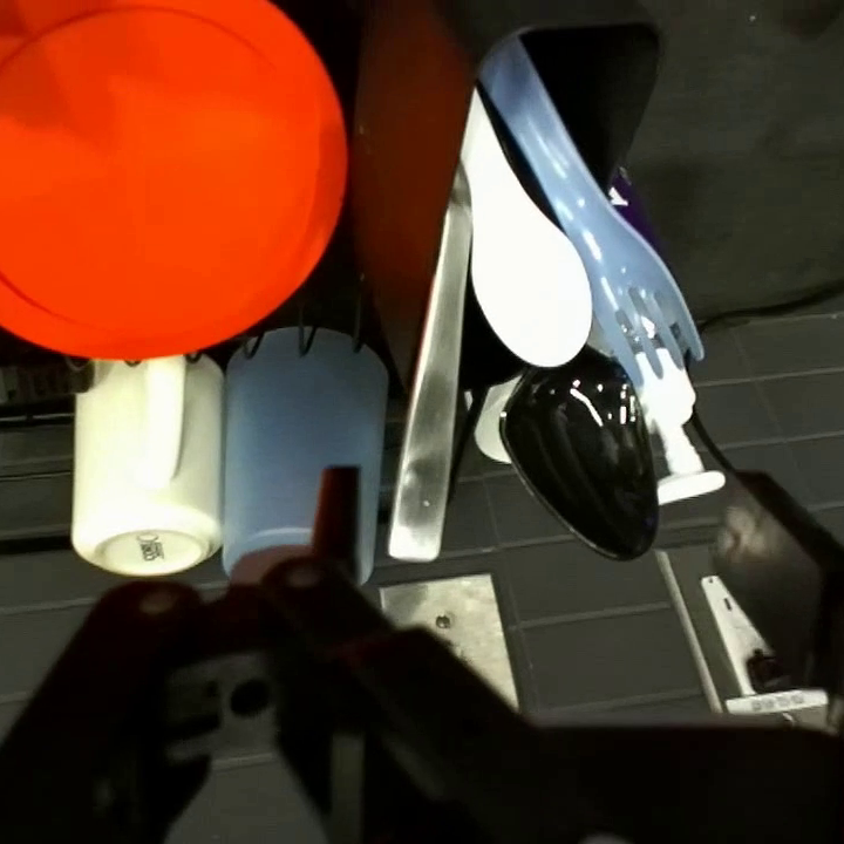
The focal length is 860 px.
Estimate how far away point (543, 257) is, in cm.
26.5
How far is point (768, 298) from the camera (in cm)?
56.7
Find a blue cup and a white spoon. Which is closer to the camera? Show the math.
Blue cup: at (308, 400), depth: about 41.8 cm
White spoon: at (532, 291), depth: about 26.5 cm
Comparison: 26.5 < 41.8
Closer: white spoon
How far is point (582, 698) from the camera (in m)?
0.449
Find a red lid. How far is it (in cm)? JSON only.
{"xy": [131, 174], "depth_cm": 31.7}
